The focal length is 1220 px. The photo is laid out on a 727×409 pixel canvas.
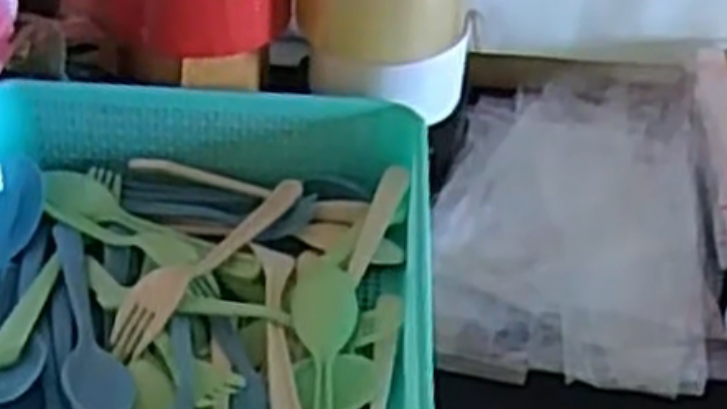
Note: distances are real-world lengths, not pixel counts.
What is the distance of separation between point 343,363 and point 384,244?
8.5 centimetres

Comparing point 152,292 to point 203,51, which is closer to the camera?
point 152,292

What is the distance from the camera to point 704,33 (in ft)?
2.564

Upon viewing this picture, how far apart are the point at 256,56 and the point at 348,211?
0.350 ft

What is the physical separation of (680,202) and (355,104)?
199 mm

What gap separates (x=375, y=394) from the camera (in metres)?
0.594

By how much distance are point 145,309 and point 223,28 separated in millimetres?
166

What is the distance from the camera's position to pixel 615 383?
2.023 feet

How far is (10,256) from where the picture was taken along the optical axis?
64.1cm

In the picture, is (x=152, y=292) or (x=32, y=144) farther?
(x=32, y=144)

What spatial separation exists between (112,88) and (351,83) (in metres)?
0.136

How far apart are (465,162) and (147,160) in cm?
18.8

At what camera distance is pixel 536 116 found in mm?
775

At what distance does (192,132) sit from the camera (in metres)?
0.697

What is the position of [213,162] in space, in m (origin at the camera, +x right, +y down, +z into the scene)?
(-0.087, -0.024, 0.699)

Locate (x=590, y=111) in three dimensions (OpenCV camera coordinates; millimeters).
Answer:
(142, -59, 785)

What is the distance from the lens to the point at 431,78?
703 millimetres

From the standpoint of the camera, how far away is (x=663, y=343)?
0.643 m

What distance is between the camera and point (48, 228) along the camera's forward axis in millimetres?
658

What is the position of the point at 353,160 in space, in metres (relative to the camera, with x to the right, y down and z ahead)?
(-0.006, -0.025, 0.690)
